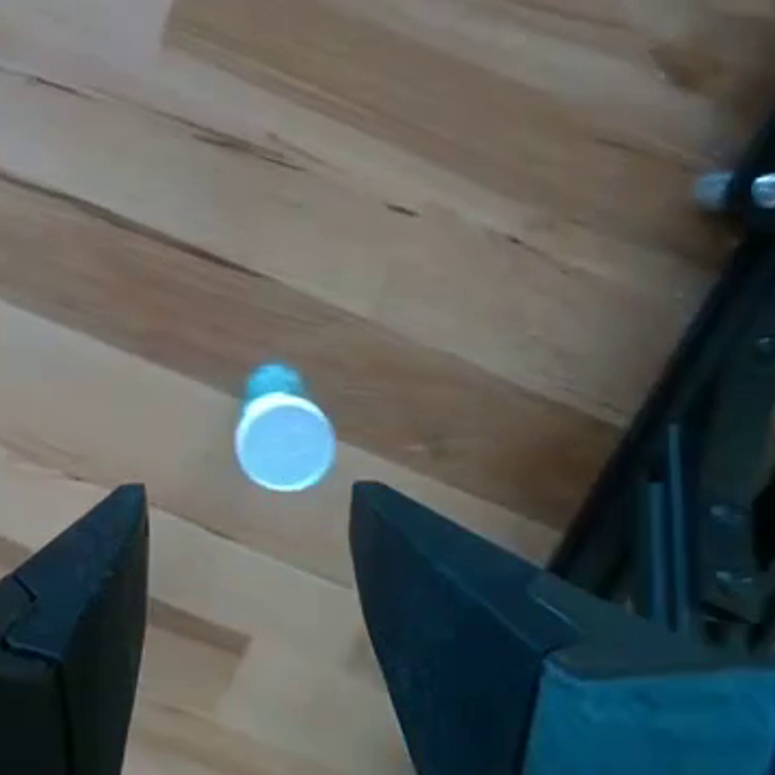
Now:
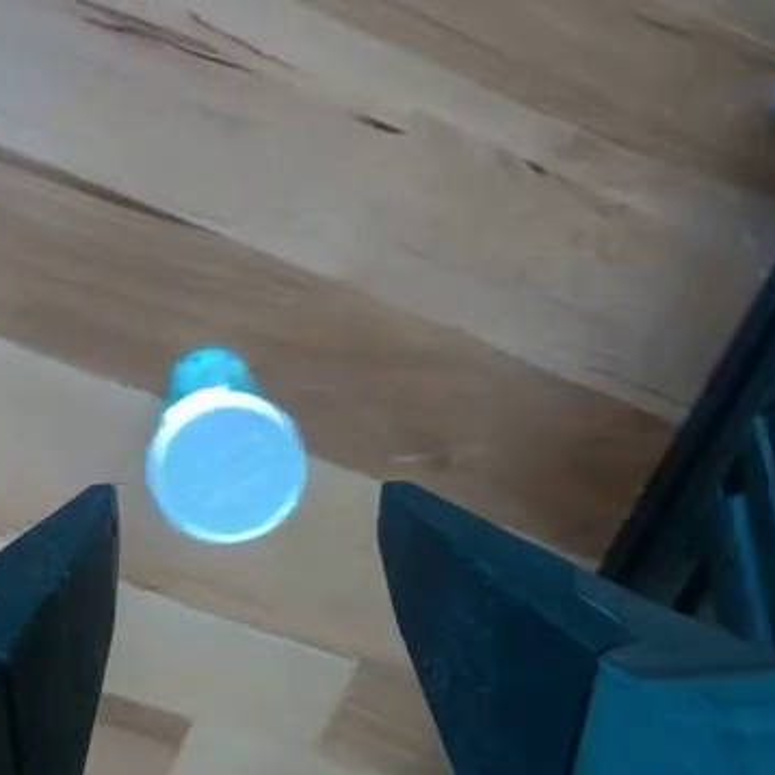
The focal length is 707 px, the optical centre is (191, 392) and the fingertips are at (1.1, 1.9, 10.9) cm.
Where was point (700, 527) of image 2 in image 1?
[629, 508]
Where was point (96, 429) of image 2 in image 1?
[188, 418]
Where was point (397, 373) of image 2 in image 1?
[409, 385]
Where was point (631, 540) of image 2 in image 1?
[586, 518]
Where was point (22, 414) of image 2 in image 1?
[140, 406]
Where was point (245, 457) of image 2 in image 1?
[296, 435]
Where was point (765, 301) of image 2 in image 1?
[685, 342]
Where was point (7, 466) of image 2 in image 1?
[127, 443]
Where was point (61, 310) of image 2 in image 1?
[171, 334]
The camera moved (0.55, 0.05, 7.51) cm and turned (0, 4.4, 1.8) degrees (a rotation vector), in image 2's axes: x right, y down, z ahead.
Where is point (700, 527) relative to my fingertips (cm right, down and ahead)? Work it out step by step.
In image 1: (629, 508)
Lens distortion: small
Corrected for the turn = (629, 508) rotated by (0, -4.4, -1.8) degrees = (560, 491)
Shift in x = 560 - 700 = -140 px
Pixels from centre = 560 - 191 = 369 px
Depth = (focal length * move right - pixels from centre * move ahead) / shift = (707 * 0.55 - 369 * 7.51) / (-140) = (388.85 - 2771.19) / (-140) = -2382.34 / (-140) = 17.0 cm
Right of the camera: about 12.4 cm
Down from the camera: about 3.3 cm
Offset = (right, down, depth) - fingertips = (12.4, 3.3, 17.0) - (1.1, 1.9, 10.9) = (11.3, 1.4, 6.1) cm
Is that point where the fingertips would close? no
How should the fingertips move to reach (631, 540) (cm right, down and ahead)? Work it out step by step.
In image 1: (586, 518)
Lens distortion: small
Corrected for the turn = (586, 518) rotated by (0, -4.4, -1.8) degrees = (521, 502)
Shift in x = 521 - 631 = -110 px
Pixels from centre = 521 - 191 = 330 px
Depth = (focal length * move right - pixels from centre * move ahead) / shift = (707 * 0.55 - 330 * 7.51) / (-110) = (388.85 - 2478.3) / (-110) = -2089.45 / (-110) = 19.0 cm
Right of the camera: about 12.0 cm
Down from the camera: about 4.0 cm
Offset = (right, down, depth) - fingertips = (12.0, 4.0, 19.0) - (1.1, 1.9, 10.9) = (10.9, 2.1, 8.1) cm
Is that point where the fingertips would close? no
